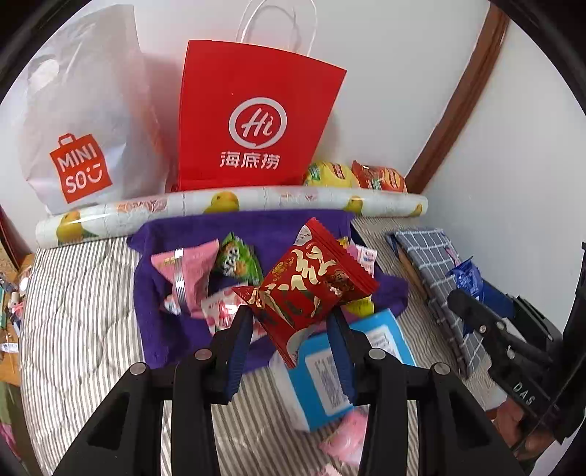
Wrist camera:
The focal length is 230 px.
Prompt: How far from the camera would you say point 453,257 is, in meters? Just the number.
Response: 0.460

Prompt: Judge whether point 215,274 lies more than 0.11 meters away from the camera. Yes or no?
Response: yes

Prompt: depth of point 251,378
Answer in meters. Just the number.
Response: 0.223

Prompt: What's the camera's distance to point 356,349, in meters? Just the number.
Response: 0.080

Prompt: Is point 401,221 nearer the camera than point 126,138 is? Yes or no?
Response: no

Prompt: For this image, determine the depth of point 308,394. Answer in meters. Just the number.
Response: 0.175

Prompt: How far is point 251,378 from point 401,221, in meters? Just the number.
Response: 0.515

